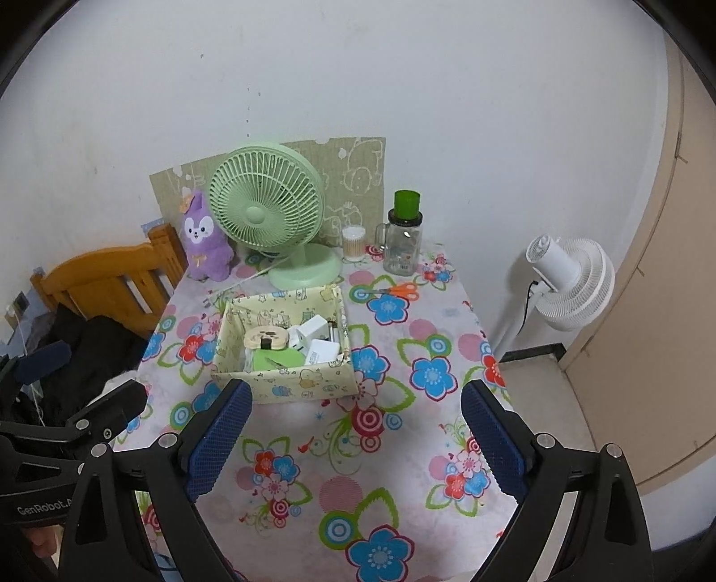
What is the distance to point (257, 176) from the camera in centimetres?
35.8

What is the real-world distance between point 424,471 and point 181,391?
16.70 inches

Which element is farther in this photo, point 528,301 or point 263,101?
point 528,301

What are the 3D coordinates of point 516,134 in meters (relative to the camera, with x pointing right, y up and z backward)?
(0.399, 0.426, -0.500)

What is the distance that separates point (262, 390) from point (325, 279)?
304 mm

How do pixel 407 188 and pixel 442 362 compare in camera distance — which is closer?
pixel 442 362

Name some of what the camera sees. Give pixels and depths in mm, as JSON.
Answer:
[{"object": "box", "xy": [291, 380], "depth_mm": 345}]

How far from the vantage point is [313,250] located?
0.649m

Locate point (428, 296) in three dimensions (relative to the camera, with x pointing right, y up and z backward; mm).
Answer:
(153, 22, -565)

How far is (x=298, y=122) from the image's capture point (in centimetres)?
48.2

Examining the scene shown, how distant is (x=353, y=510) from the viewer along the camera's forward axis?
0.287 metres

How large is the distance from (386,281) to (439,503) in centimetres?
44.7

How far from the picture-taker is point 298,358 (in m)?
0.432

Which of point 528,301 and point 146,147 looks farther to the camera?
point 528,301

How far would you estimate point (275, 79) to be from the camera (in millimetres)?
405

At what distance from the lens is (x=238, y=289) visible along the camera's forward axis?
59.9 cm

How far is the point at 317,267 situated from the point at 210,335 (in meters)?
0.276

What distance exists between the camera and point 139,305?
0.773m
